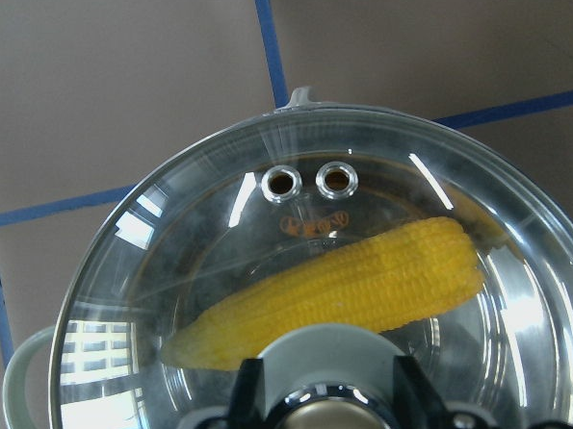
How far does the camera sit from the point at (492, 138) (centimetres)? roughly 31.0 cm
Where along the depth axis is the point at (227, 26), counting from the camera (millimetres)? roughly 332 mm
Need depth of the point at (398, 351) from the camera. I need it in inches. roughly 6.2 in
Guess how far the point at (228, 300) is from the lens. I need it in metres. roughly 0.250 m
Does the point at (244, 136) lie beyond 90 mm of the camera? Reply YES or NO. YES
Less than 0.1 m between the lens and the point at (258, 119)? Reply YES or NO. NO
